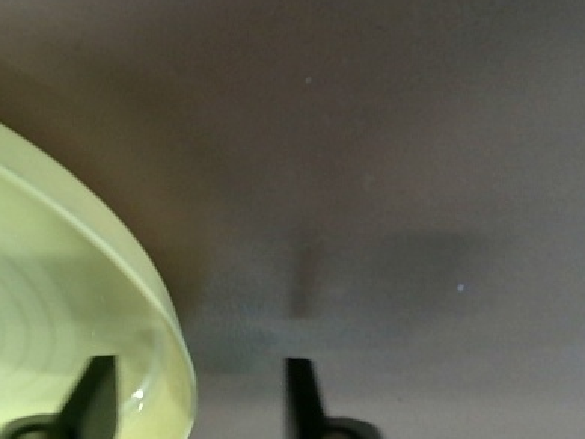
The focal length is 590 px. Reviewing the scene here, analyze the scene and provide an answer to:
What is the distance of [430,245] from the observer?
5.55 inches

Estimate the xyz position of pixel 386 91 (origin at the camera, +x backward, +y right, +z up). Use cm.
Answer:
(-11.1, 1.8, 2.4)

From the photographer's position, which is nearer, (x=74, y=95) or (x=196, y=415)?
(x=74, y=95)

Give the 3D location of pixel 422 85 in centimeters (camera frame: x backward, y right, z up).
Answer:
(-11.1, 2.4, 2.5)

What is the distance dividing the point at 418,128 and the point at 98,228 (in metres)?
0.066

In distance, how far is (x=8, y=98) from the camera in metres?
0.108

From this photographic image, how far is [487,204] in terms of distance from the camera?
133 mm

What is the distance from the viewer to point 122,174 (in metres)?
0.123

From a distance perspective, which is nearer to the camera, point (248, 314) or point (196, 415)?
point (248, 314)

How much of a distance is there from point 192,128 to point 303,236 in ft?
0.126

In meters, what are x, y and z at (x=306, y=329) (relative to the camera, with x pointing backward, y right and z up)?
(-0.162, 0.004, -0.030)

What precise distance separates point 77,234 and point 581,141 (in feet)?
0.352

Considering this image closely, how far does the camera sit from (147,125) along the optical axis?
11.4 cm

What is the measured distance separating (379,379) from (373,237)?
0.200 ft

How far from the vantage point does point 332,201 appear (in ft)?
0.427

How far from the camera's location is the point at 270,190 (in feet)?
0.418

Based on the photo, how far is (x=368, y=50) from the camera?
0.345 ft

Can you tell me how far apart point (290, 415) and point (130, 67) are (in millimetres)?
89

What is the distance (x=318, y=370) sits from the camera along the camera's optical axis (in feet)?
0.579

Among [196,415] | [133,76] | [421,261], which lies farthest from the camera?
[196,415]

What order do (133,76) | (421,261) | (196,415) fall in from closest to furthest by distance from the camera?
1. (133,76)
2. (421,261)
3. (196,415)

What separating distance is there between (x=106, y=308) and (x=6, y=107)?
0.057 metres
